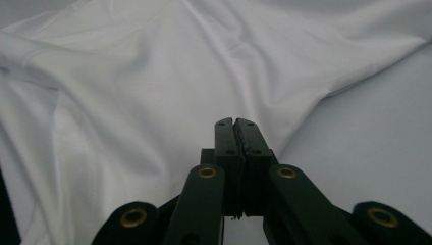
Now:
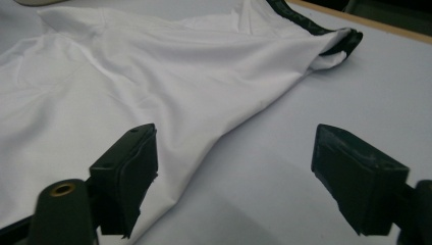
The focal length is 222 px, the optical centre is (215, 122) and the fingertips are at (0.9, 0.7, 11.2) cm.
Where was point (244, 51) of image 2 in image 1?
[349, 5]
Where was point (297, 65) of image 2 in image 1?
[419, 30]
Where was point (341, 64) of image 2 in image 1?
out of view
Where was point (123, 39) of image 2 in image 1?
out of view
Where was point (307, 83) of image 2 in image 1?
[427, 52]
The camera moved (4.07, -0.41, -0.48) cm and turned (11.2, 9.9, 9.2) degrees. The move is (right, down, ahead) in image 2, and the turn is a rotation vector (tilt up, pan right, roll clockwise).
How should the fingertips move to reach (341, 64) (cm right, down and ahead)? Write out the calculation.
In image 1: out of view, so can't triangulate
Depth by eye ≈ 25.5 cm
Right of the camera = (x − centre x) × depth / focal length = (341 − 215) × 25.5 / 222 = 14.5 cm
Down from the camera = (y − centre y) × depth / focal length = (64 − 122) × 25.5 / 222 = -6.7 cm
From the fingertips = (right, down, depth) − fingertips = (14.5, -6.7, 25.5) − (0.9, 0.7, 11.2) = (13.6, -7.4, 14.3) cm
Would closing now pinch that exact spot? no
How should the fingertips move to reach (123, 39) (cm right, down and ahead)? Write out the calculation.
In image 1: out of view, so can't triangulate
Depth by eye ≈ 23.1 cm
Right of the camera = (x − centre x) × depth / focal length = (123 − 215) × 23.1 / 222 = -9.6 cm
Down from the camera = (y − centre y) × depth / focal length = (39 − 122) × 23.1 / 222 = -8.6 cm
From the fingertips = (right, down, depth) − fingertips = (-9.6, -8.6, 23.1) − (0.9, 0.7, 11.2) = (-10.5, -9.3, 11.9) cm
Would closing now pinch that exact spot? no
